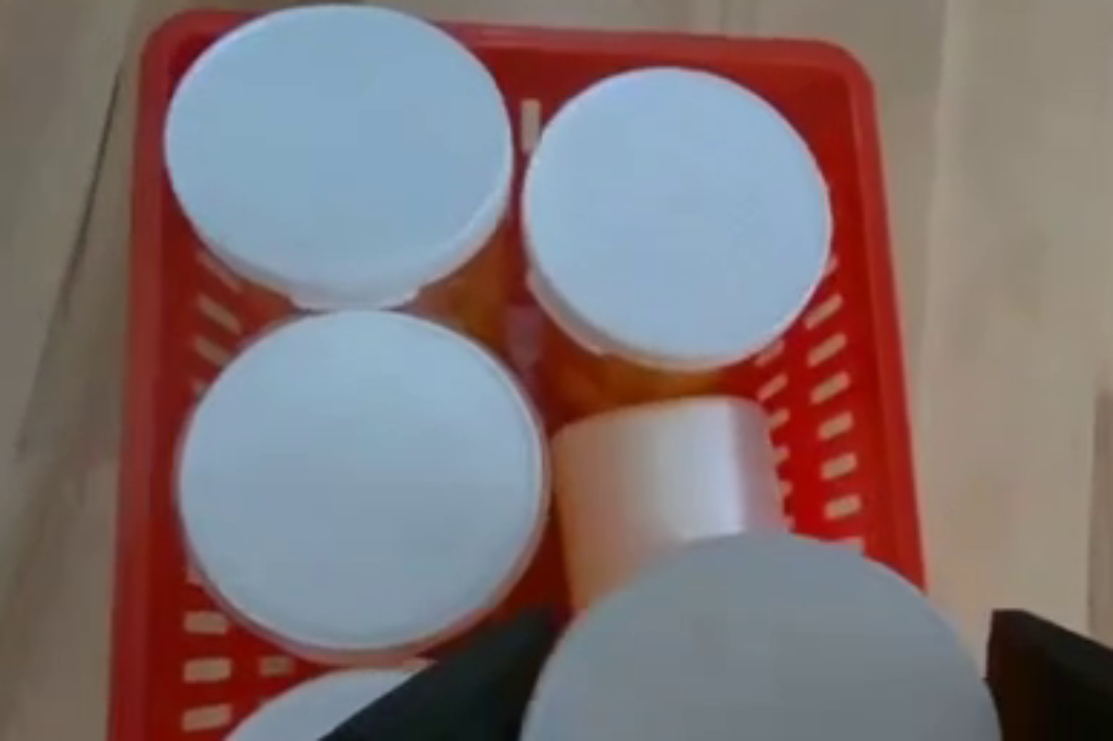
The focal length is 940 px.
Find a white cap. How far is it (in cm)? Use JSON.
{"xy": [338, 111], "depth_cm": 12.8}
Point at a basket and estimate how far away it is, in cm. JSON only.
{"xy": [197, 670], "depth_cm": 13.2}
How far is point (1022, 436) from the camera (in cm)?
21.2
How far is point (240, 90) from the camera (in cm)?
12.6
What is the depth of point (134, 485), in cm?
12.8
